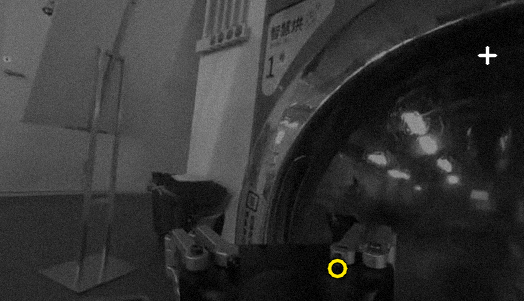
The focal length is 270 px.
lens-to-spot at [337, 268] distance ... 0.133 m
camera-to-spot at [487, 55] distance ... 0.244 m
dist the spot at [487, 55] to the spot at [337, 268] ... 0.248 m
